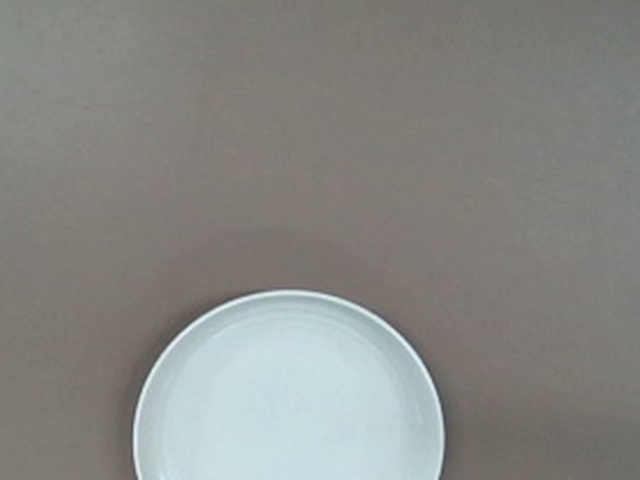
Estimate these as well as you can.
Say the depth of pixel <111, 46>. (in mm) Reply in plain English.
The camera sees pixel <111, 46> at a depth of 551 mm.

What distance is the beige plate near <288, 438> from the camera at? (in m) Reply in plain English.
In camera coordinates, the beige plate near <288, 438> has a depth of 0.565 m.

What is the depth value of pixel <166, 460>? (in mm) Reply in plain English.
The estimated depth of pixel <166, 460> from the camera is 556 mm.

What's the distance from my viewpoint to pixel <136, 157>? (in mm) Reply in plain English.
Looking through the camera, pixel <136, 157> is about 556 mm away.

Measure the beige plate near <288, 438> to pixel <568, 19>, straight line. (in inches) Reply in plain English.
The segment joining the beige plate near <288, 438> and pixel <568, 19> has a length of 12.4 in.

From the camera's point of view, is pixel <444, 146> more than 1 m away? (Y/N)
N.

